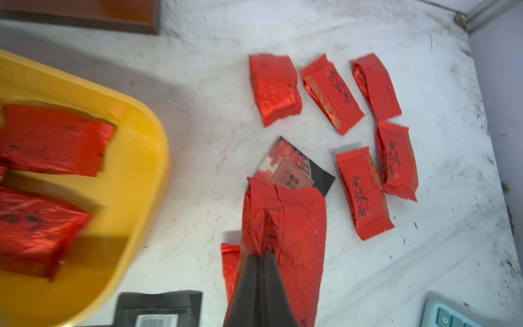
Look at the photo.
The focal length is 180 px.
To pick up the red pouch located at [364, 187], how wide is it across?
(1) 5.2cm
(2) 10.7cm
(1)
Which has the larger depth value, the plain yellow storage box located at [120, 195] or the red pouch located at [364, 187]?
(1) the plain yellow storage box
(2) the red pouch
(2)
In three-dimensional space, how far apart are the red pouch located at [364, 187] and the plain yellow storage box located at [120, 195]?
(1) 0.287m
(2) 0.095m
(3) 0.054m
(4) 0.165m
(1)
